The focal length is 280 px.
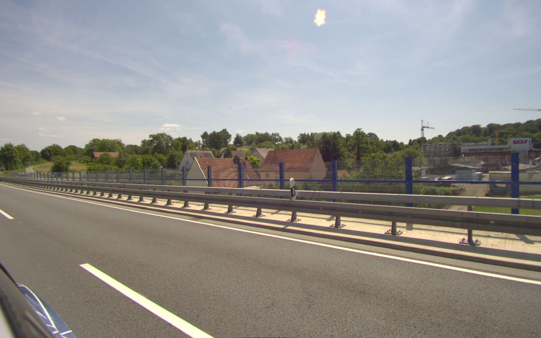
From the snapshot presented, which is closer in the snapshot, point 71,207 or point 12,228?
point 12,228

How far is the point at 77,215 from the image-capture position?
1034 centimetres

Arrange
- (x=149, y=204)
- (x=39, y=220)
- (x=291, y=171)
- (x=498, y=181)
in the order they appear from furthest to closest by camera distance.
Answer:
(x=291, y=171) > (x=149, y=204) > (x=39, y=220) > (x=498, y=181)

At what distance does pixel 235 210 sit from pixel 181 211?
217 centimetres

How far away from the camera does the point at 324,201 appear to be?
6768mm

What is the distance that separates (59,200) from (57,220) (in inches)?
379

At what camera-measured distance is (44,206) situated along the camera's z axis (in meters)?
13.8

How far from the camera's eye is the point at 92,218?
9719 millimetres

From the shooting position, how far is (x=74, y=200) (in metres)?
17.6

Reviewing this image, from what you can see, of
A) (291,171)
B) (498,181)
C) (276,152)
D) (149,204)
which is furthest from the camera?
(276,152)

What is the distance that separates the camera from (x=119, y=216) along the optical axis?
10.3 meters

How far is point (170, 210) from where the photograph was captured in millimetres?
10836

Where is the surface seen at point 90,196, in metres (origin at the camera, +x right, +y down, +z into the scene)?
(-11.50, 1.81, 18.35)

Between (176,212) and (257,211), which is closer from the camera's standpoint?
(257,211)

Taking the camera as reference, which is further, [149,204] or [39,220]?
[149,204]

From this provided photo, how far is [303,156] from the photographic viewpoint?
69127mm

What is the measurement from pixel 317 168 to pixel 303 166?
12.2 feet

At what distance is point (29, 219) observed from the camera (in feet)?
32.0

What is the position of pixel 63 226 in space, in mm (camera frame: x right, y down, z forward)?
(-5984, 1671, 8294)

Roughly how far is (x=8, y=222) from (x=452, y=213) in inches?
496

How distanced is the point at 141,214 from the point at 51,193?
1729 centimetres

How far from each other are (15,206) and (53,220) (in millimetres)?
7373

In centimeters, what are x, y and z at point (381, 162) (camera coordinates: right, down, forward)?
(1581, -81, 3866)
